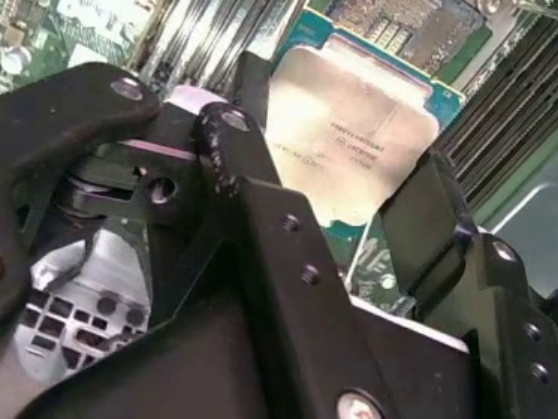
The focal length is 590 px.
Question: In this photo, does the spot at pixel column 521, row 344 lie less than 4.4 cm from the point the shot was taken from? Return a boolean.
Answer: false

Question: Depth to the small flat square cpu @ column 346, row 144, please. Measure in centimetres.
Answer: 14.5 cm or so.

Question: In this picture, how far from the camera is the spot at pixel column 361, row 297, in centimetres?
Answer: Close to 30.6 cm.

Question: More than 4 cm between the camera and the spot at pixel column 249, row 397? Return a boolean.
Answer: true

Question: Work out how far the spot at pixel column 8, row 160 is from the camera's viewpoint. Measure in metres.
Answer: Close to 0.076 m.

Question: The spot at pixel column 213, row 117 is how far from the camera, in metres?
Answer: It's 0.111 m away.

